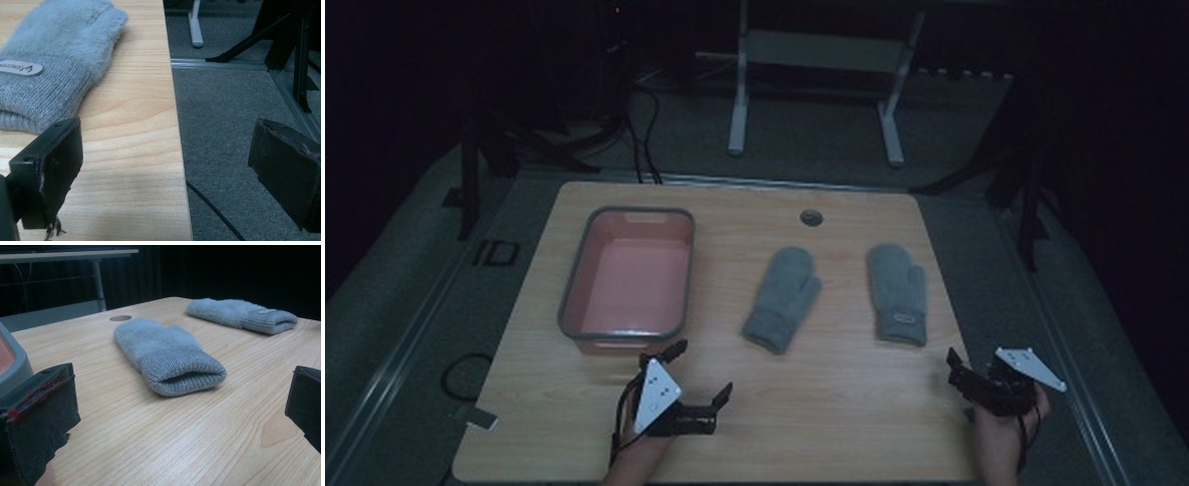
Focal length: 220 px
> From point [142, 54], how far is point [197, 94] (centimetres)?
88.9cm
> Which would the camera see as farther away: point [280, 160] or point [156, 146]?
point [156, 146]
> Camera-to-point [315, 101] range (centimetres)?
109.8cm
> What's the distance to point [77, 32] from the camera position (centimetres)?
19.5cm
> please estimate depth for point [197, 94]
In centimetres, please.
108.4cm
